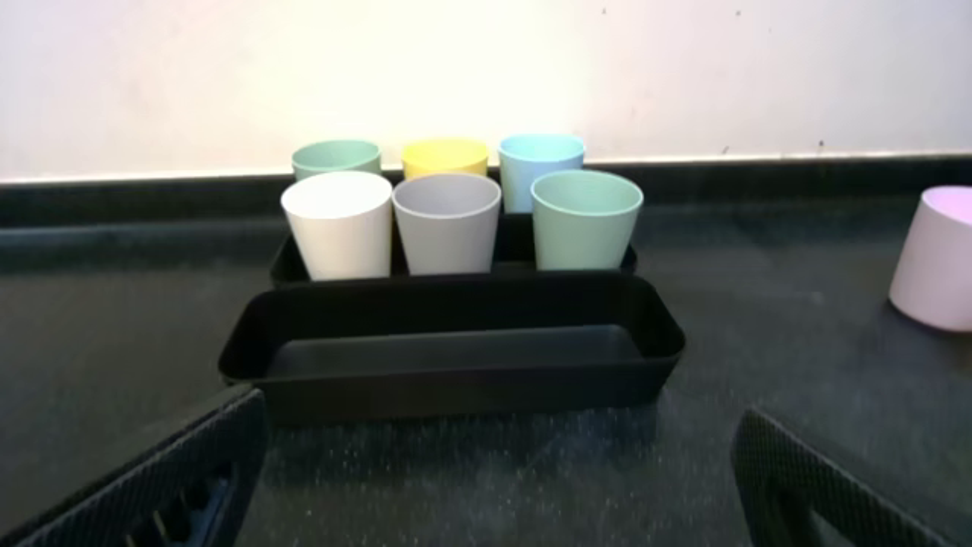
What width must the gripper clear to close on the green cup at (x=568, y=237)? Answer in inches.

Looks like 2.6 inches.

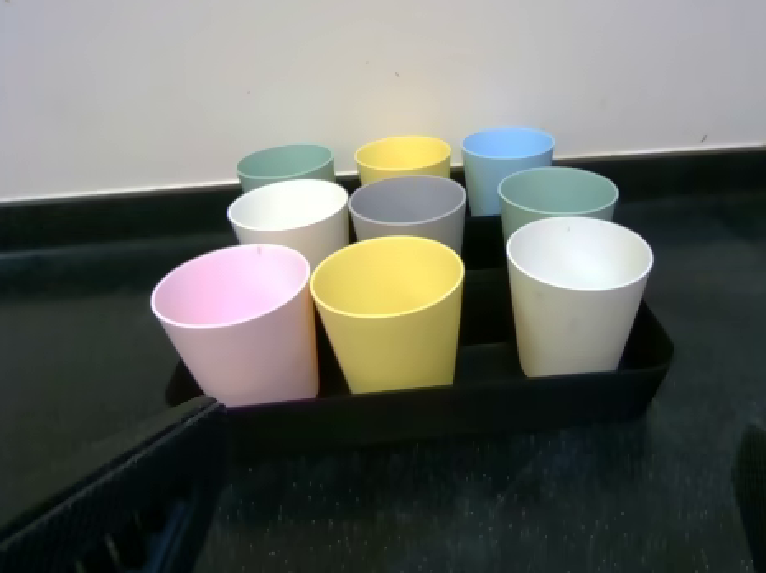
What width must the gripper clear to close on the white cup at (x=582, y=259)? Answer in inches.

Looks like 2.4 inches.

